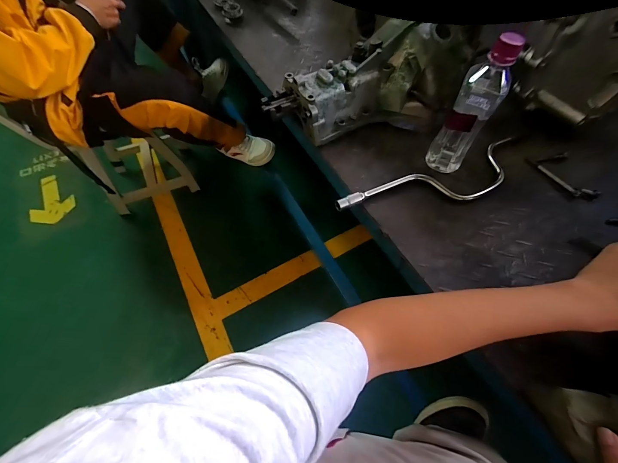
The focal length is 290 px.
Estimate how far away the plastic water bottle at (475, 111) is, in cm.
42.5
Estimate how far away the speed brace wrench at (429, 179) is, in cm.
47.3
